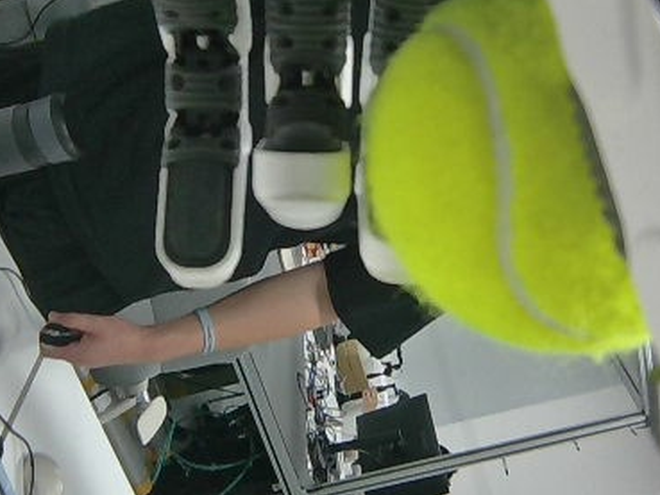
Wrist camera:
The depth of the ball located at (498, 168) is 106mm.
The depth of the spot at (81, 465) is 1063mm.
The depth of the spot at (424, 286) is 132mm.
The depth of the spot at (188, 20) is 175mm.
The depth of the spot at (337, 313) is 1048mm.
